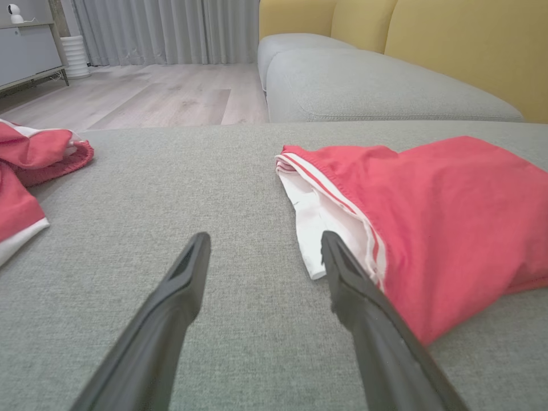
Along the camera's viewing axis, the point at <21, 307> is 15.4 cm out.
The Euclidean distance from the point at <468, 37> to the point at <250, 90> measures 159.5 cm.
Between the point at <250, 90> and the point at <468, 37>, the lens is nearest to the point at <468, 37>.
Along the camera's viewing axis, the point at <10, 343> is 13.8 cm out.
